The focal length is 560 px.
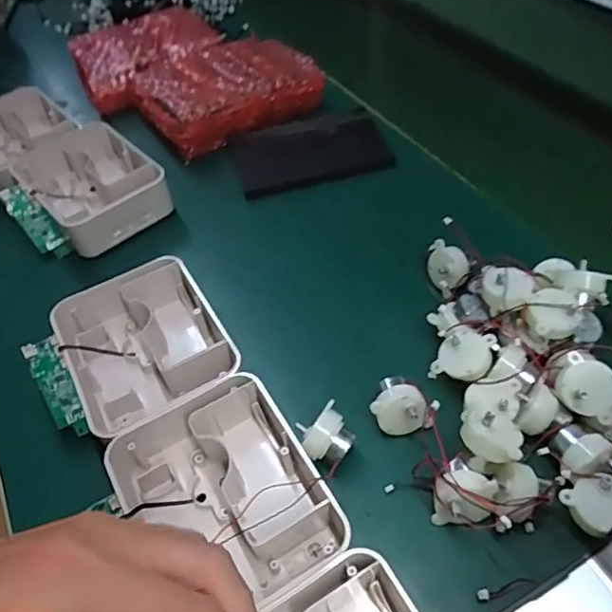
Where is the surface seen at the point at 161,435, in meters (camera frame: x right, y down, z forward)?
(-0.088, 0.080, 0.344)

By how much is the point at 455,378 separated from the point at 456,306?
5.2cm

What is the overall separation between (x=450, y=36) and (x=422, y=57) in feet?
0.190

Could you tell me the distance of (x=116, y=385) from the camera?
0.392 metres

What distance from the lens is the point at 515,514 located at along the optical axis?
29.6 centimetres

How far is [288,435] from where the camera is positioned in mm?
320

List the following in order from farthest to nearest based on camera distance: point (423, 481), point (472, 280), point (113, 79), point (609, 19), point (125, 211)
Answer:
point (609, 19) > point (113, 79) > point (125, 211) > point (472, 280) > point (423, 481)

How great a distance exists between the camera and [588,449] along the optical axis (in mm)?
307

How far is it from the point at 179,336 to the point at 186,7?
0.471 meters

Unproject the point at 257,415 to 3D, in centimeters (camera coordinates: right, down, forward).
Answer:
(-3.1, 7.0, 35.7)

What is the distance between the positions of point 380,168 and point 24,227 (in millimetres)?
324

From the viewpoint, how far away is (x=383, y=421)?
345 millimetres

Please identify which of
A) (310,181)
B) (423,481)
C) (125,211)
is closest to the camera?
(423,481)

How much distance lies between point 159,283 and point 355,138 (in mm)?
263

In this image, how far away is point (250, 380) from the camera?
0.343 metres

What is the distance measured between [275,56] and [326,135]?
125 millimetres

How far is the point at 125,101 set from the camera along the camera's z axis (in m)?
0.626

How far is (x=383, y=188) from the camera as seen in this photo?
52.5 cm

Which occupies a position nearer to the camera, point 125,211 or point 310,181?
point 125,211

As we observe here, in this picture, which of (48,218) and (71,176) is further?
(71,176)

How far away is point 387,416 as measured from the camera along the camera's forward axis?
1.127 ft

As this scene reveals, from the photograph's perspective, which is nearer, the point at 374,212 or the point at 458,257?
the point at 458,257

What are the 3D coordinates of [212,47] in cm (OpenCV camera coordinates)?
(-10.4, -28.7, 62.7)
